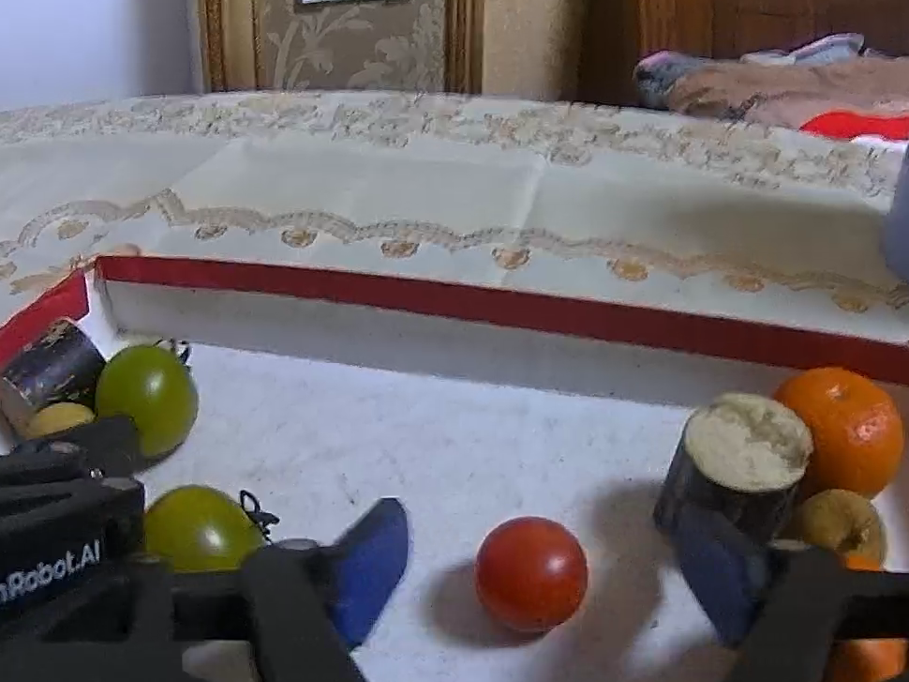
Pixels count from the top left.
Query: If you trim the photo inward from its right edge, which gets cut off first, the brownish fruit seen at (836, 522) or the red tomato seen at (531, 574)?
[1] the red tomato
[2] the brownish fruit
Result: [2]
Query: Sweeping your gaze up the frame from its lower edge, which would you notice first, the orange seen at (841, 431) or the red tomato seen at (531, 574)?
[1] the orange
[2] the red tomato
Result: [2]
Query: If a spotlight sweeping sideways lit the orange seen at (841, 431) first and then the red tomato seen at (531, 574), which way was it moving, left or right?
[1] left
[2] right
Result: [1]
